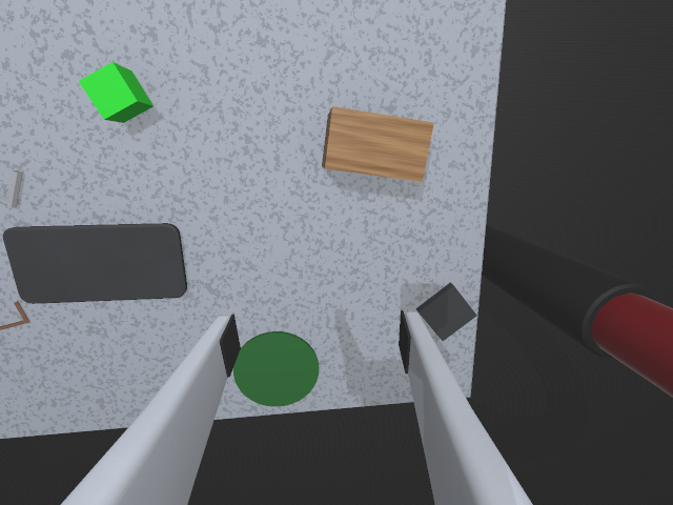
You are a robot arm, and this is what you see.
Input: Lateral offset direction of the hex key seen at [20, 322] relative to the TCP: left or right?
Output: Left.
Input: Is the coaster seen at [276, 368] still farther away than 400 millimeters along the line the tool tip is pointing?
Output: No.
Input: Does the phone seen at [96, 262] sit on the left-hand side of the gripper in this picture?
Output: Yes.
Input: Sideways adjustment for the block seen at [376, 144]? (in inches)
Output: 1.5 inches to the right.
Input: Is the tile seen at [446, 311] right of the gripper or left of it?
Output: Right.
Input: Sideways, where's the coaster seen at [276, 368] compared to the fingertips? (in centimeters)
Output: 6.0 centimeters to the left.
